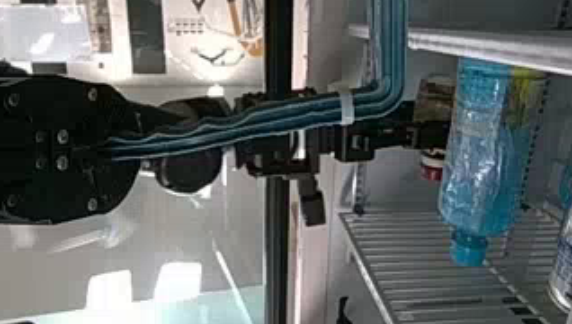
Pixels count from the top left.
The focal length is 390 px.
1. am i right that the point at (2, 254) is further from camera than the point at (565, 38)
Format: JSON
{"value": true}
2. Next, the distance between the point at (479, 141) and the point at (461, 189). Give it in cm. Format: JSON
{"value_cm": 4.7}
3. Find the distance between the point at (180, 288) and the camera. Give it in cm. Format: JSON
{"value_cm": 69.7}
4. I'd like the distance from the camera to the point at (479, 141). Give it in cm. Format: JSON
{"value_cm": 33.4}
